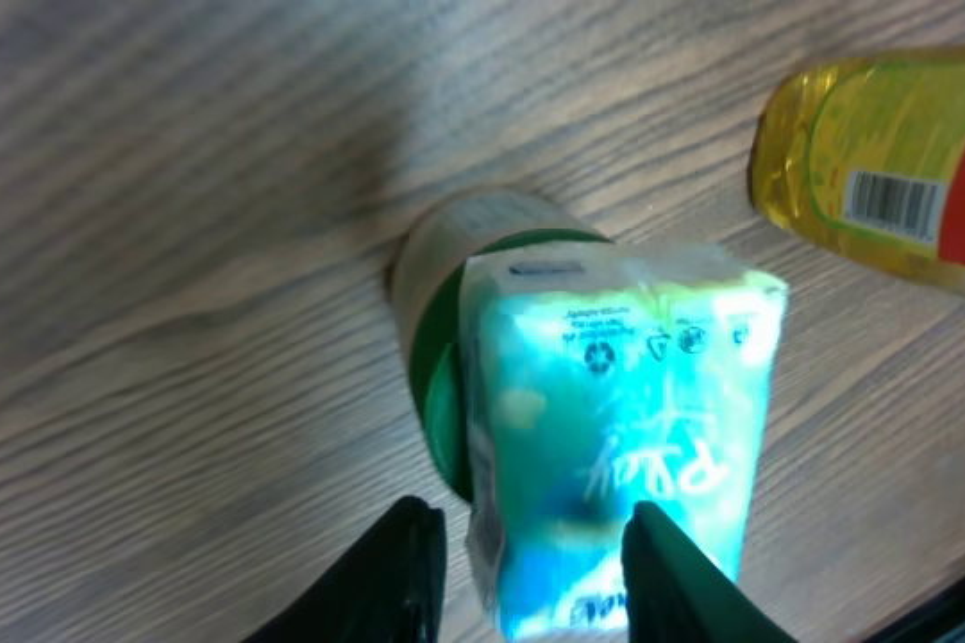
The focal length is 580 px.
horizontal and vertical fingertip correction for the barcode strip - right 0.10 meters / up 0.03 meters
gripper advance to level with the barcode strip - 0.08 meters
